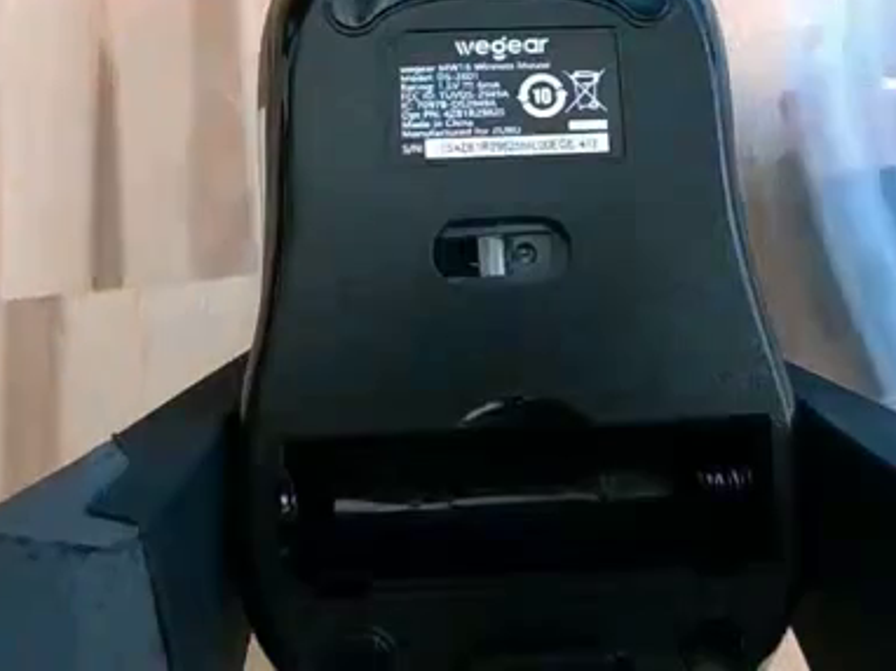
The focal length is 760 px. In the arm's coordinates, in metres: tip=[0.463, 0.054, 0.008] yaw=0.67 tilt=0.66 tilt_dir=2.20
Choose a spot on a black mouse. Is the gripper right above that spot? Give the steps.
Black mouse: at (519, 226)
Where the gripper would land: (520, 379)
Error right in the picture ≈ -0.003 m
Error up in the picture ≈ 0.012 m
Picture right, in the arm's axes = (cos(yaw), sin(yaw)) = (cos(0.67), sin(0.67)) = (0.784, 0.621)
Picture up, in the arm's axes = (-sin(yaw), cos(yaw)) = (-0.621, 0.784)
Move = error right · picture right + error up · picture up = -0.003 · (0.784, 0.621) + 0.012 · (-0.621, 0.784) = (-0.010, 0.008) m
Goal = tip + move = (0.463, 0.054) + (-0.010, 0.008) = (0.453, 0.062) m
Length of the move = √((-0.010)² + 0.008²) = 0.013 m
Lined up (within 0.02 m)? 0.013 < 0.02, so yes
